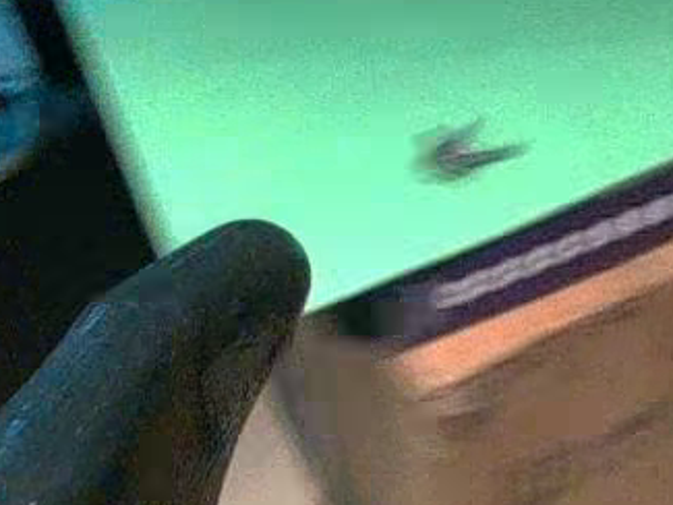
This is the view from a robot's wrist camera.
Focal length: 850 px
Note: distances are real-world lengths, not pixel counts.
| range the spot at (216, 77) to the spot at (218, 290) | 45.0 centimetres. |
| distance the spot at (502, 357) to the spot at (446, 454) | 5.6 centimetres. |
| depth reading for the spot at (1, 25) | 111.3 centimetres. |
| distant one of the spot at (216, 77), the spot at (607, 383) | The spot at (216, 77). |
| sensor-to-spot at (502, 357) distance | 38.5 centimetres. |
| measured depth of the spot at (218, 290) | 8.5 centimetres. |
| the spot at (446, 454) vs the spot at (119, 497) farther | The spot at (446, 454). |
